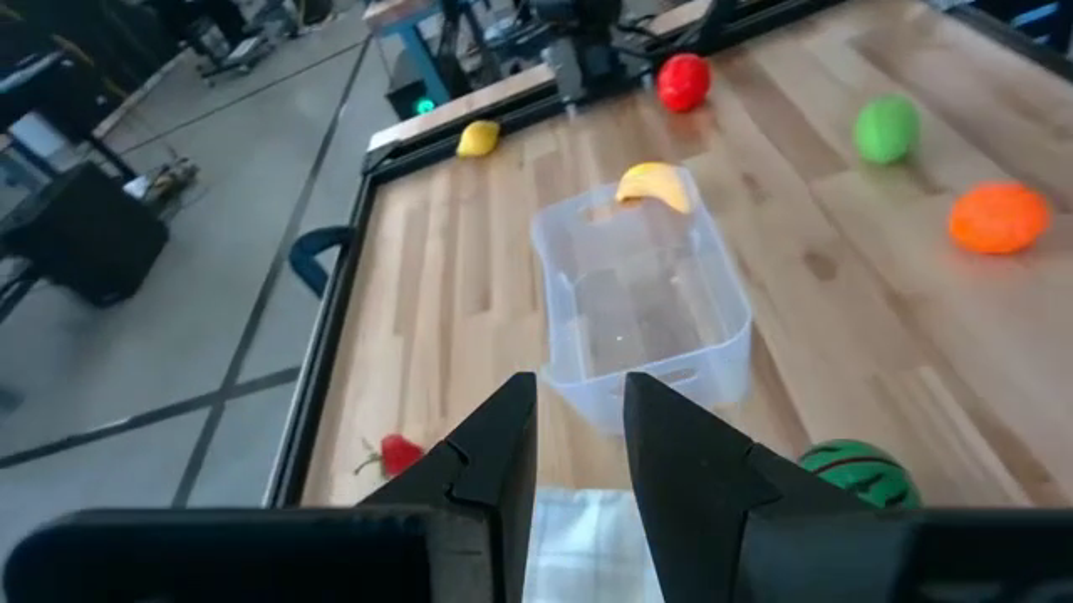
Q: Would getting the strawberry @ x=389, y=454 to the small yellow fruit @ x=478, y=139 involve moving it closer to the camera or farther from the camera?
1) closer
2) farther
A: 2) farther
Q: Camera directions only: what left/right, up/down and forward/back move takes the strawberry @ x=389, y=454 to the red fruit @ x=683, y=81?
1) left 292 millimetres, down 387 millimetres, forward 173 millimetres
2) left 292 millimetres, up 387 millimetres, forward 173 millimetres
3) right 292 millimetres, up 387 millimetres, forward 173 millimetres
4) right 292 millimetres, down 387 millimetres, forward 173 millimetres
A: 3) right 292 millimetres, up 387 millimetres, forward 173 millimetres
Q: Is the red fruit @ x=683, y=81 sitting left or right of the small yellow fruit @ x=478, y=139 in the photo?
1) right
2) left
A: 1) right
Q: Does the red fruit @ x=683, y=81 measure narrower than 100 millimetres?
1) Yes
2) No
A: 1) Yes
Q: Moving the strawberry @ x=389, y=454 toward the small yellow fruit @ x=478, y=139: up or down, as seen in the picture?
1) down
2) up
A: 2) up
